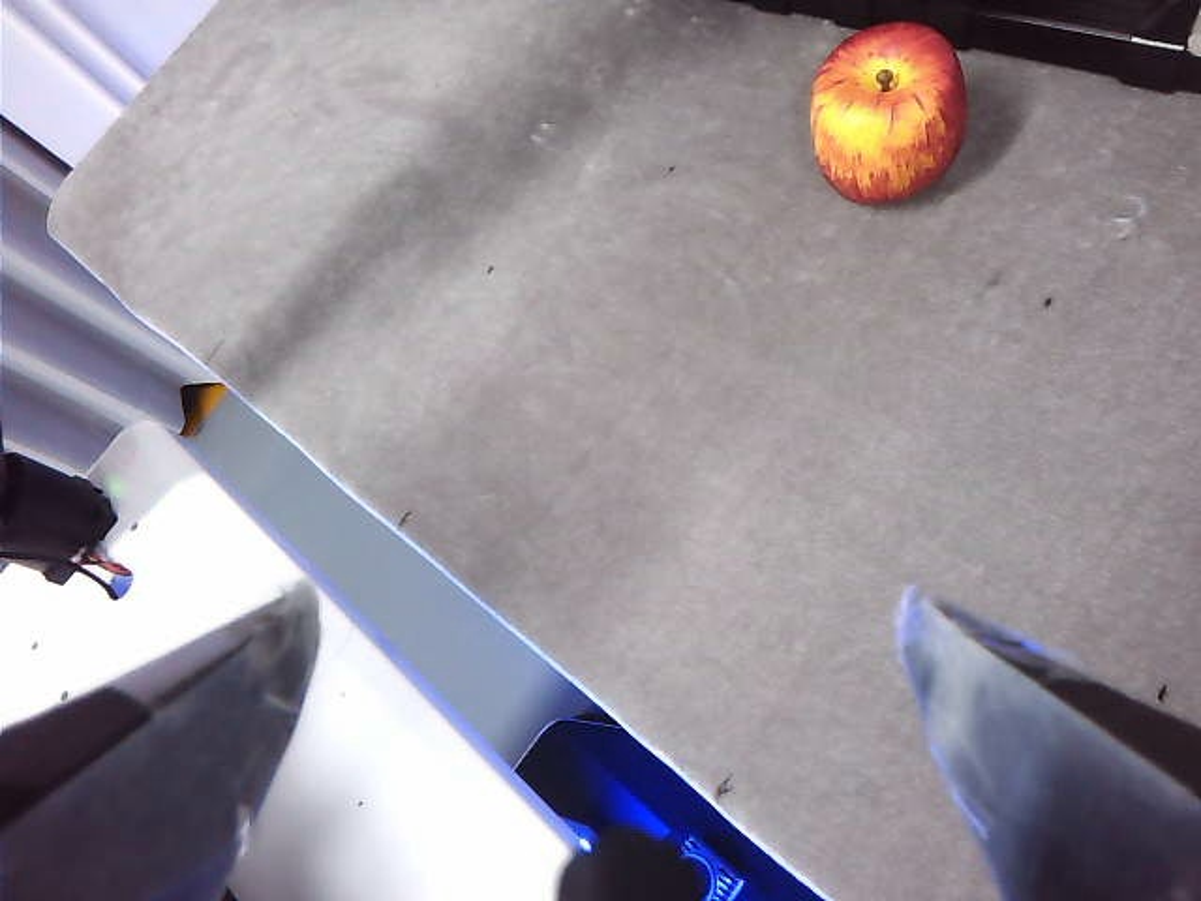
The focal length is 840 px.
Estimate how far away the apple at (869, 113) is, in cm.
36.1
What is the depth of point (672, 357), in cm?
43.0
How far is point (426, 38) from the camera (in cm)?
62.4
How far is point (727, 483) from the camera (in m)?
0.391
